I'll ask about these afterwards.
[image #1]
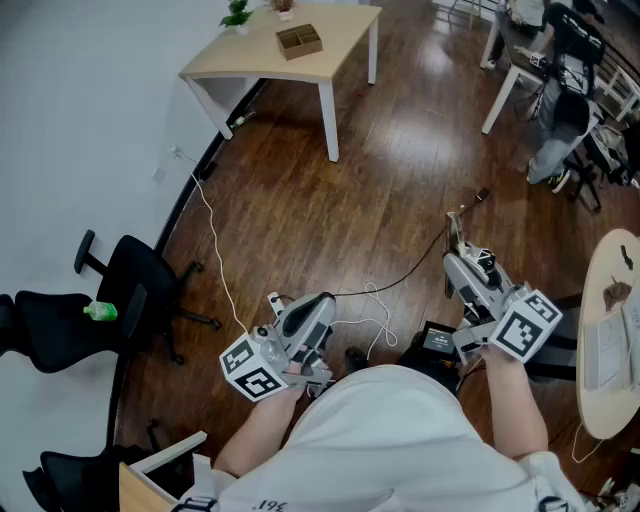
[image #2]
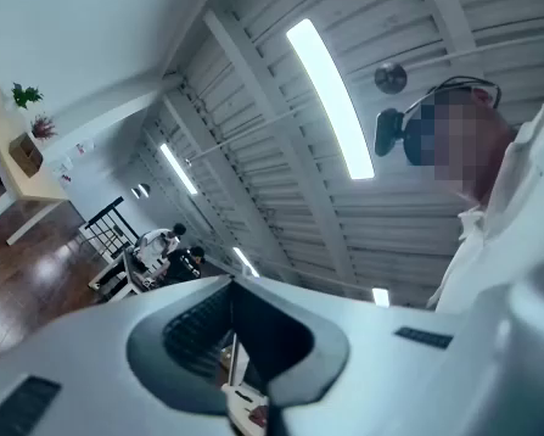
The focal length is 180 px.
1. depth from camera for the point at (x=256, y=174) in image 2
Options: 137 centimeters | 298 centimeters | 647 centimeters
298 centimeters
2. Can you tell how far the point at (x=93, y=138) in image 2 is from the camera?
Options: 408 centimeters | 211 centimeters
211 centimeters
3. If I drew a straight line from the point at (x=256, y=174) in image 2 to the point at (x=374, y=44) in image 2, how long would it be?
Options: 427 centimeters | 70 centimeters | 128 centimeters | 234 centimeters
234 centimeters
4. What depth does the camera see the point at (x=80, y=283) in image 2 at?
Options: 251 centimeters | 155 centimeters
155 centimeters
